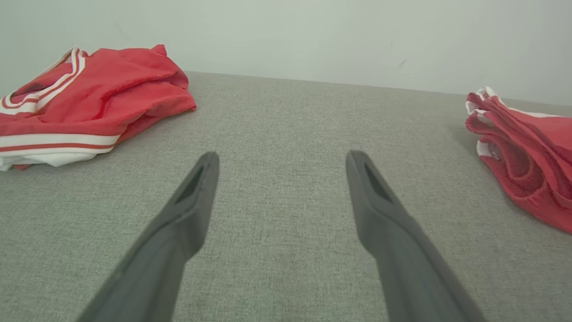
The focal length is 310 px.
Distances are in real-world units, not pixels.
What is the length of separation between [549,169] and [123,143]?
0.378 metres

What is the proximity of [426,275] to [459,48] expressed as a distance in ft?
2.333

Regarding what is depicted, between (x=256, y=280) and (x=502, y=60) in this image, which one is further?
(x=502, y=60)

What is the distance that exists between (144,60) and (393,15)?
0.485 meters

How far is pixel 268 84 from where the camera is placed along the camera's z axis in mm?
461

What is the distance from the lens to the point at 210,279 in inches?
7.94

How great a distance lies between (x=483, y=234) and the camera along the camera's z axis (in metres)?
0.244

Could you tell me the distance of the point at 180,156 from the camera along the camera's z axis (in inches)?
11.40

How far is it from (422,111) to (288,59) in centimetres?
33.6

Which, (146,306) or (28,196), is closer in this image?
(146,306)

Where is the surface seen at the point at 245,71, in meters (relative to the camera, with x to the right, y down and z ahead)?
(-0.088, -0.196, 0.668)

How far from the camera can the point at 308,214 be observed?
245 mm

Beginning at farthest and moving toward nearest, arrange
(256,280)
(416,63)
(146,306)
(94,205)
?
(416,63) → (94,205) → (256,280) → (146,306)

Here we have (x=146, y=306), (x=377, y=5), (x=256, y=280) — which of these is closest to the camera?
(x=146, y=306)

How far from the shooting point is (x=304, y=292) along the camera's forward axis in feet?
0.659

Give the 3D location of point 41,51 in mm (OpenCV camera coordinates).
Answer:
(-533, -239, 641)

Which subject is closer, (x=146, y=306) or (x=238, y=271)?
(x=146, y=306)

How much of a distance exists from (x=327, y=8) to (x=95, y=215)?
552mm

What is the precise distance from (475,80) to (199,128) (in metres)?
0.630

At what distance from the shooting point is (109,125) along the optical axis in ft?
0.885

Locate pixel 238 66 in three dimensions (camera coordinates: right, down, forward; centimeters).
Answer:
(-10.2, -20.3, 66.1)

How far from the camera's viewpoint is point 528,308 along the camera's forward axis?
205mm

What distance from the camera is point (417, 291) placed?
2.57 inches
